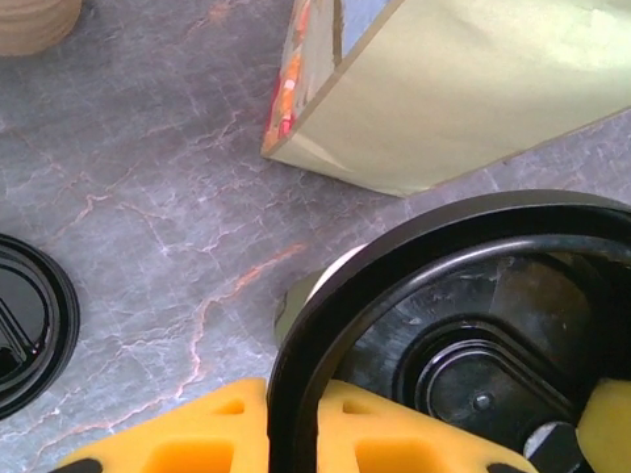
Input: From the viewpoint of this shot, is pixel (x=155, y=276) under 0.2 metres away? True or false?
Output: False
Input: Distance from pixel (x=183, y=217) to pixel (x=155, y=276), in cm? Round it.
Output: 4 centimetres
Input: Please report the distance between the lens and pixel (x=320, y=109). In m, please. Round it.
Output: 0.25 metres
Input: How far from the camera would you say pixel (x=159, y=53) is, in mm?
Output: 326 millimetres
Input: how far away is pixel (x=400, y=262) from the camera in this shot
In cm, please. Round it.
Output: 8 centimetres
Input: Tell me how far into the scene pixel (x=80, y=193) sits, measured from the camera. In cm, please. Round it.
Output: 30 centimetres
